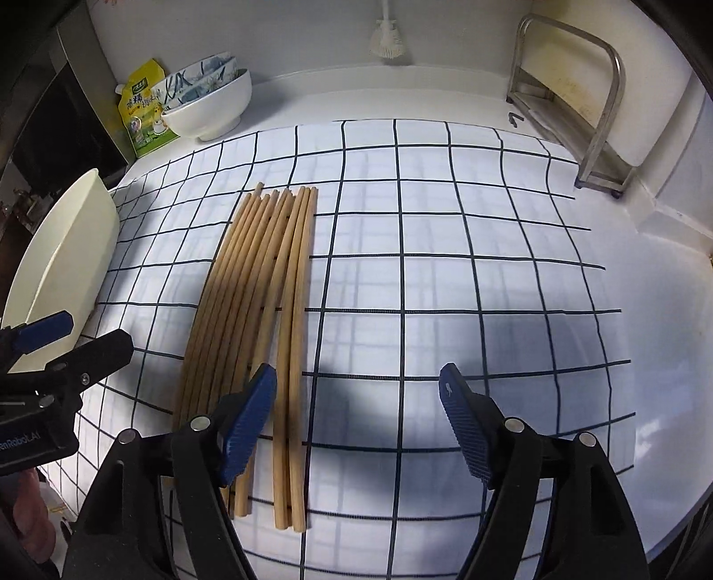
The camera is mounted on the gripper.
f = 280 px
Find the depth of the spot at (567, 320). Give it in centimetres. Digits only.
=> 14.1
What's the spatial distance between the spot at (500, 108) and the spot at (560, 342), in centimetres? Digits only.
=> 34.6
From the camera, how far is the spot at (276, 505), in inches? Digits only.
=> 4.5
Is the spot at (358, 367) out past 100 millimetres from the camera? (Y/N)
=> Y
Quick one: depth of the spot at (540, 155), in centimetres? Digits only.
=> 17.5
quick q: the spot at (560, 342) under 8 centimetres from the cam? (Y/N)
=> N
